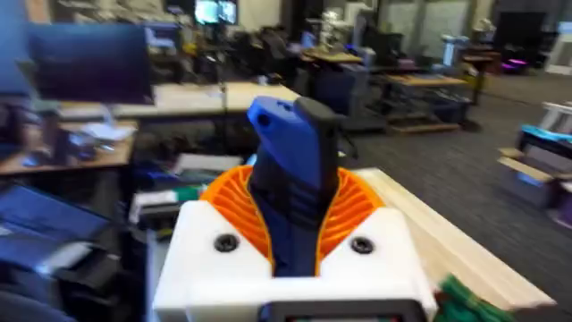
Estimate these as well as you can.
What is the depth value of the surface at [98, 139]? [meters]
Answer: around 1.528 m
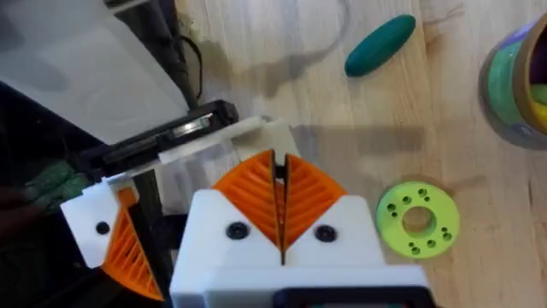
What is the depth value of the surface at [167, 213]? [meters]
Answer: around 0.422 m
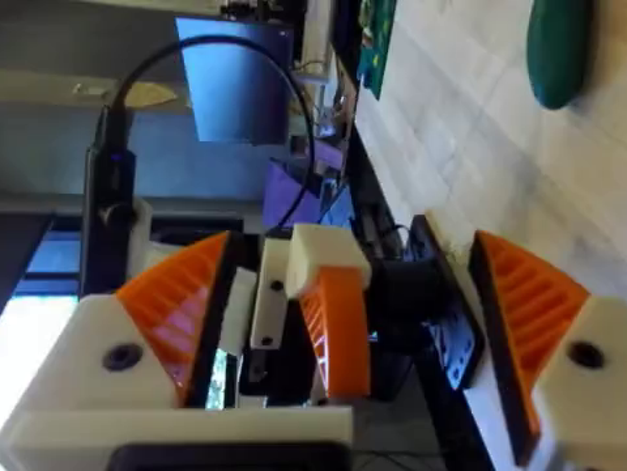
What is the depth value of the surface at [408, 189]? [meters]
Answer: around 0.610 m
